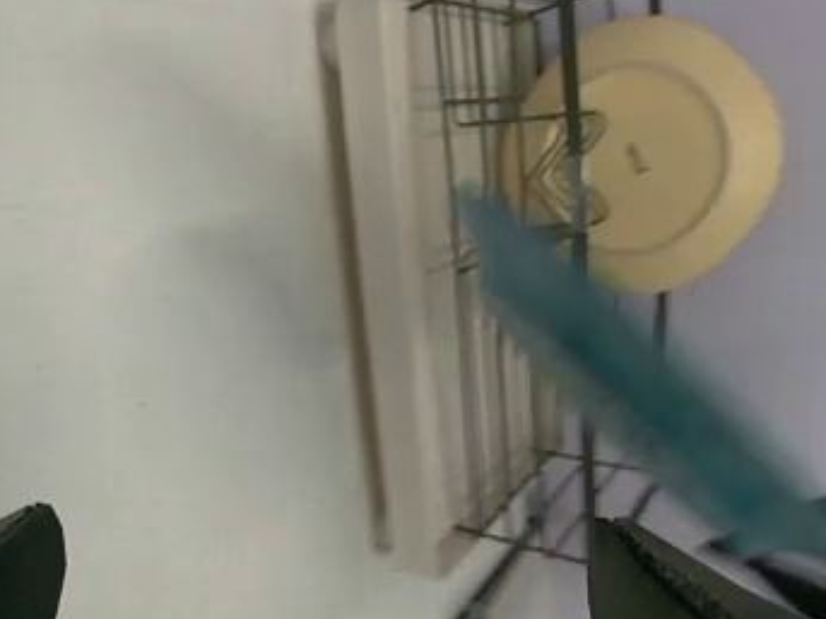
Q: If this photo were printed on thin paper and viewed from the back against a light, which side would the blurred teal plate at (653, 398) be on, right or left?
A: left
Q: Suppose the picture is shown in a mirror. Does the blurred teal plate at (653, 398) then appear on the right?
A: no
